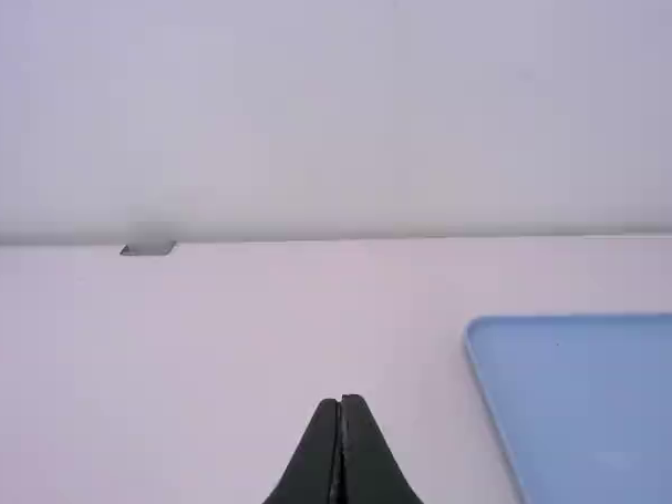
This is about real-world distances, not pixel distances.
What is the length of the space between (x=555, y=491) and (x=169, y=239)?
0.53 m

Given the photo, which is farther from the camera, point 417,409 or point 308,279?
point 308,279

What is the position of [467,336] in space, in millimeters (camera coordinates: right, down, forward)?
(121, 77, 395)

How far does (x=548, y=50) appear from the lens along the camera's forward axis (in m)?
0.49

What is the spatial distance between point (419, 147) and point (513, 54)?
5.72 inches

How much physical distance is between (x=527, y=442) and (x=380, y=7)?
444mm

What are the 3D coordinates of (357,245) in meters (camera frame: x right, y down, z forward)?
(0.027, -0.008, 0.568)

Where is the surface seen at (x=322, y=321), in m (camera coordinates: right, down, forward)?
(-0.013, 0.070, 0.432)

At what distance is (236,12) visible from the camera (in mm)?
477

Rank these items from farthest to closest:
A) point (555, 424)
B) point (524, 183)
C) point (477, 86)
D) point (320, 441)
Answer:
1. point (524, 183)
2. point (477, 86)
3. point (555, 424)
4. point (320, 441)

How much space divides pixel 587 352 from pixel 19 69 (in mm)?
672

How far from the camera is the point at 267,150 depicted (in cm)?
55.0

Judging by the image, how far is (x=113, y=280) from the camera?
49.9cm

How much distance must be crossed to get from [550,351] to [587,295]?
0.12 metres

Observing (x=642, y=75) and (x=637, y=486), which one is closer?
(x=637, y=486)

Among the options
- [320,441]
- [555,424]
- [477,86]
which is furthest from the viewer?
[477,86]

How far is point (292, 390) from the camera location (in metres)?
0.36

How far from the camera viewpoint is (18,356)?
39.1 cm

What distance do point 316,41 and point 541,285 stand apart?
14.63 inches

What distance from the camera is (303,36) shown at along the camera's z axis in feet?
1.60

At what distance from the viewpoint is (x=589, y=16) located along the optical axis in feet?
1.56

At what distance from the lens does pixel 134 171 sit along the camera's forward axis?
56.3 cm
